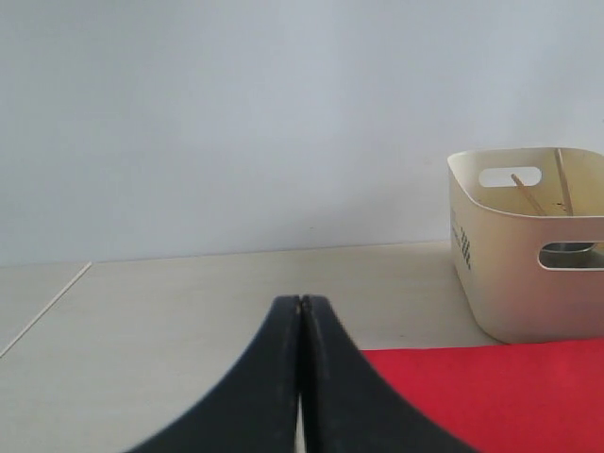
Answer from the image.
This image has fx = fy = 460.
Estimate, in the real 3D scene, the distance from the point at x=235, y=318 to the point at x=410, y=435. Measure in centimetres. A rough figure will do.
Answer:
48 centimetres
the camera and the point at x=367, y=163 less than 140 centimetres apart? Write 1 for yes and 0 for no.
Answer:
1
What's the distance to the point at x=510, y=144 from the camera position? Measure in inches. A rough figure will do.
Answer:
24 inches
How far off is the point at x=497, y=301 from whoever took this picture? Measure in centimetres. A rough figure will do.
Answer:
44 centimetres
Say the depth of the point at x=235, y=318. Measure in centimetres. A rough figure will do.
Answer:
52 centimetres
